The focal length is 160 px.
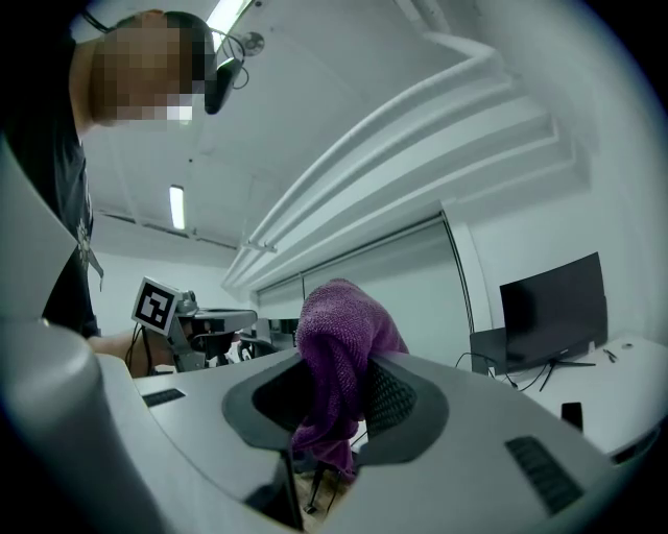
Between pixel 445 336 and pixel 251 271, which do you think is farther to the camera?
pixel 251 271

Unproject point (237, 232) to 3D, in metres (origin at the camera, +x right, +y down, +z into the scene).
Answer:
(-2.335, -0.807, 3.314)

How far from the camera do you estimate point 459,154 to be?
2.362 feet

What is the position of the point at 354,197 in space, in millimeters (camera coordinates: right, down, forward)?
(143, -554, 1204)

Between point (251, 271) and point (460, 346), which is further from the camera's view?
point (251, 271)

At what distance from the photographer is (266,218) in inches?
49.39

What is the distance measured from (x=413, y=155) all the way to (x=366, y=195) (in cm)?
43.9

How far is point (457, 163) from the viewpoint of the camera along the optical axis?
0.77m

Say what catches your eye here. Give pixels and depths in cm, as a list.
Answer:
- cloth (339,359): 7.8 cm

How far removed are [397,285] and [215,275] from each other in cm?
384.0

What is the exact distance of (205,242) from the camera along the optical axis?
10.480ft

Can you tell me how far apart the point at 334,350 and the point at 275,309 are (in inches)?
110.36

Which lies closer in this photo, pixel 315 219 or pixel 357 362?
pixel 357 362

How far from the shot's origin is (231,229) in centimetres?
321.4

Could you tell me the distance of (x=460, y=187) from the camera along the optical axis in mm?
769

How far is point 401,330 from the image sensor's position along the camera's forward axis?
113.1 centimetres

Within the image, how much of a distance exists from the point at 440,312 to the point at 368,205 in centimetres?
96.9

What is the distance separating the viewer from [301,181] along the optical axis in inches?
36.21
